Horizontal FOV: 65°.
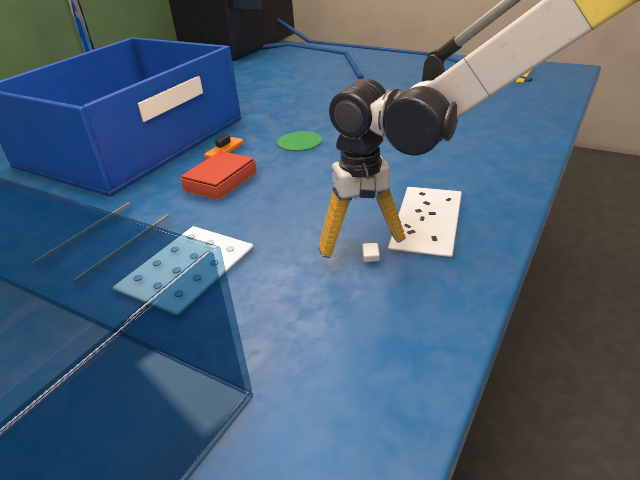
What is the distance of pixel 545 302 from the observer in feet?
6.152

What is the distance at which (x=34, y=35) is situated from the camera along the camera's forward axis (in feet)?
6.635

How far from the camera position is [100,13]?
7.376ft

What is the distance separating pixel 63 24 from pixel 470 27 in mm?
2026

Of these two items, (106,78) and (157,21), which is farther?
(157,21)

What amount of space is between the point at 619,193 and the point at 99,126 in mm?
2375

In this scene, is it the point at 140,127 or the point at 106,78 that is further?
the point at 106,78

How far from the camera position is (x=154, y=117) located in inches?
49.36

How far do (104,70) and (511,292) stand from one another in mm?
1345

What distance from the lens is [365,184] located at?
74.1 cm

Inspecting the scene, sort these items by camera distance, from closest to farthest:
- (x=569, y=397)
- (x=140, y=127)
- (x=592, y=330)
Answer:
1. (x=140, y=127)
2. (x=569, y=397)
3. (x=592, y=330)

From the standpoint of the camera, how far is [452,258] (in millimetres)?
921

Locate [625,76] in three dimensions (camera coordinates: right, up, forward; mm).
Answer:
(1581, 846, 2596)

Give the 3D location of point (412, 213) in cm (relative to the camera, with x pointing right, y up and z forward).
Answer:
(19.2, 5.5, 103.9)

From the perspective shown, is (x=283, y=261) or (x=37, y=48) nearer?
(x=283, y=261)

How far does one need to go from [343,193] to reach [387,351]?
25.6 centimetres

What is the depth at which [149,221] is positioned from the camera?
1.096 metres

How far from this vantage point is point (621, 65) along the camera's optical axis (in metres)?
2.579

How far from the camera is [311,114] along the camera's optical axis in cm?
155.1

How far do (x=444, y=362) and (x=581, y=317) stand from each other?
4.333 feet

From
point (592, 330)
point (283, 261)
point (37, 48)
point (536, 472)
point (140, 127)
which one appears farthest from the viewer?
point (37, 48)

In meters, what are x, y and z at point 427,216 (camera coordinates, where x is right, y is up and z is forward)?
(0.220, 0.048, 1.026)

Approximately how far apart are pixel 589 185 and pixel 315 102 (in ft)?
5.441
